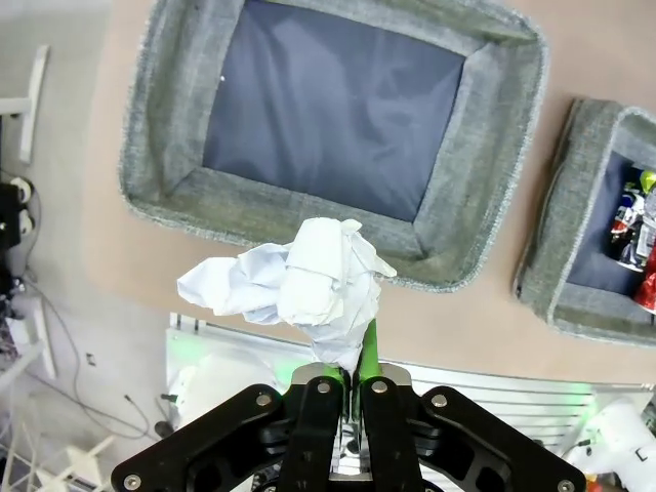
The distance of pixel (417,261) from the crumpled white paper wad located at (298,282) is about 223 millimeters.
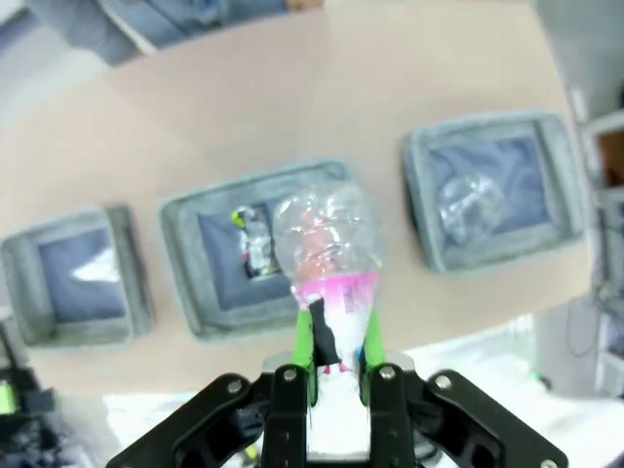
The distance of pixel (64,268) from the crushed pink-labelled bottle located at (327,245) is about 648 millimeters.
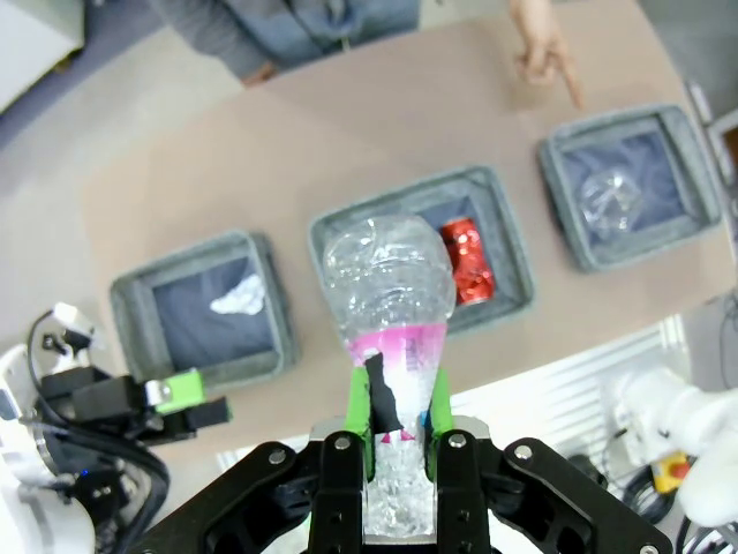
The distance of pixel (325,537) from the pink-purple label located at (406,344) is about 63 millimeters.
